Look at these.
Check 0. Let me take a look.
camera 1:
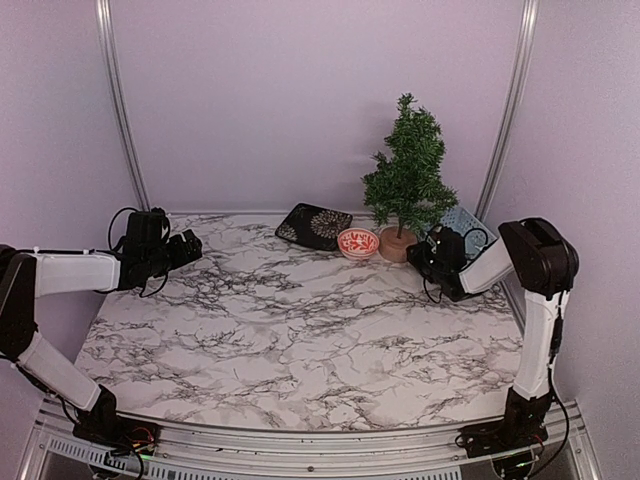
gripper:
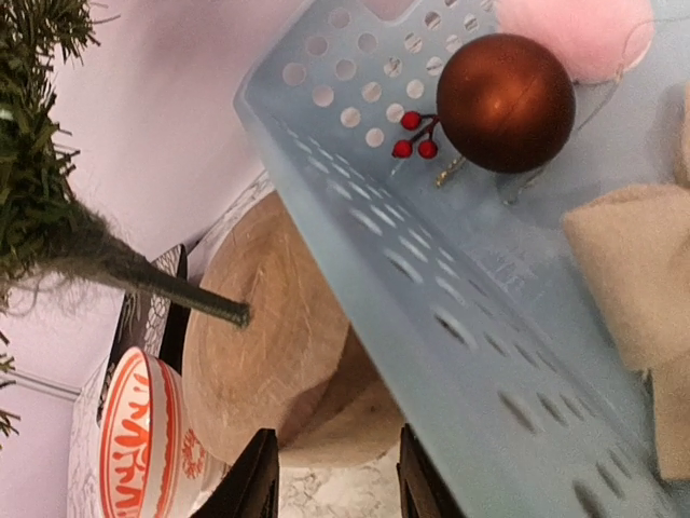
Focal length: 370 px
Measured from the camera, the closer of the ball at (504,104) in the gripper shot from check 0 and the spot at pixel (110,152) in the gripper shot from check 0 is the ball at (504,104) in the gripper shot from check 0.
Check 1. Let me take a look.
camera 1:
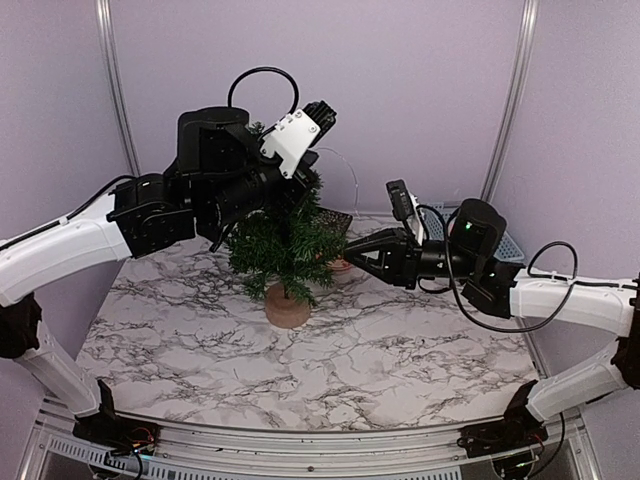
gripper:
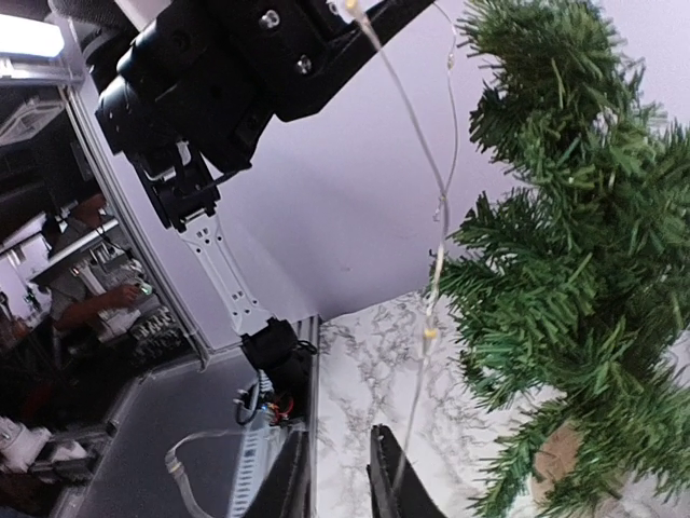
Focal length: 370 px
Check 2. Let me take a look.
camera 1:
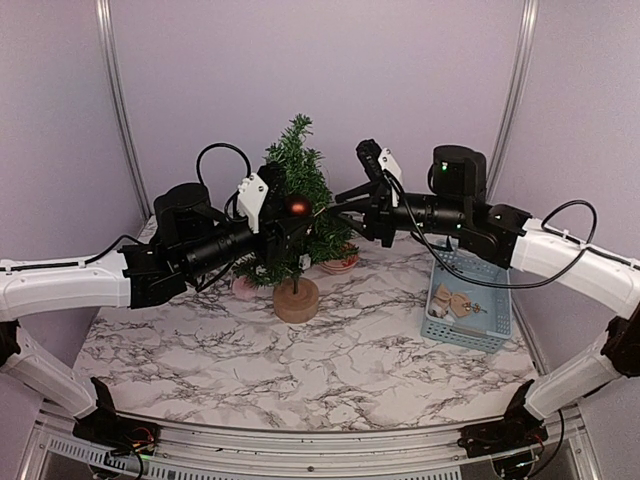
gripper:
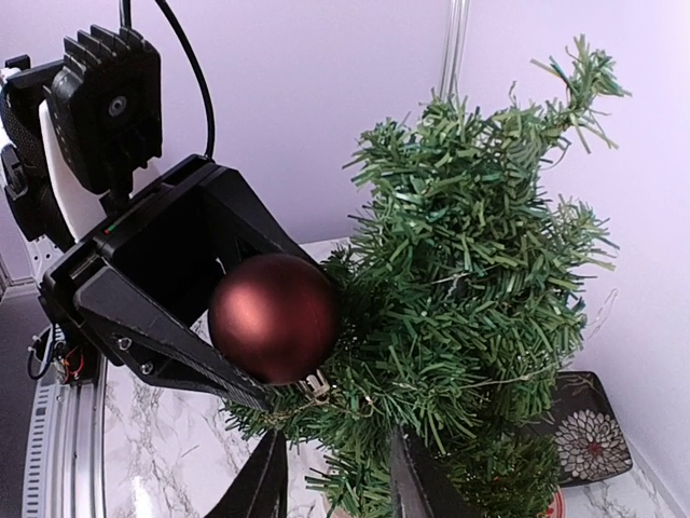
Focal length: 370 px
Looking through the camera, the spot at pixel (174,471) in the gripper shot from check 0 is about 14.1 centimeters away.
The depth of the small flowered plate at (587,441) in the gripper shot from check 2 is 40.9 centimeters.
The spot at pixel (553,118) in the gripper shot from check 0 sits 9.6 centimeters from the camera.
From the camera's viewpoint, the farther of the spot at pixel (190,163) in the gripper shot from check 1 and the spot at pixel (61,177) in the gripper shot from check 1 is the spot at pixel (61,177) in the gripper shot from check 1.
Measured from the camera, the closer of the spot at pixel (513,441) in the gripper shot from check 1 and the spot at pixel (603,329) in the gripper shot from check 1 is the spot at pixel (603,329) in the gripper shot from check 1.
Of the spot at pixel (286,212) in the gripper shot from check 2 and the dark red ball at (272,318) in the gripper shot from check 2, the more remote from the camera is the spot at pixel (286,212) in the gripper shot from check 2.
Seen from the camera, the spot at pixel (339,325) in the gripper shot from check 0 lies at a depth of 10.2 centimeters.
